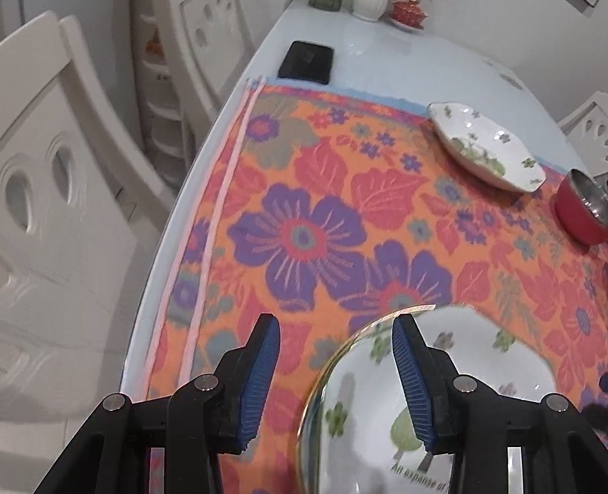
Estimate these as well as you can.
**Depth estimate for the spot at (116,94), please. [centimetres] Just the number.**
89.2

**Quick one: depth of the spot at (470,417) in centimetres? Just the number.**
6.1

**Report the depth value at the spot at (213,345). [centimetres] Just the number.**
19.6

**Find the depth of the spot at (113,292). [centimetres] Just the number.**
29.0

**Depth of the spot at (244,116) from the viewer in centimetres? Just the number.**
33.5

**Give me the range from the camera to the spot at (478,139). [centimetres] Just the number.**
41.9

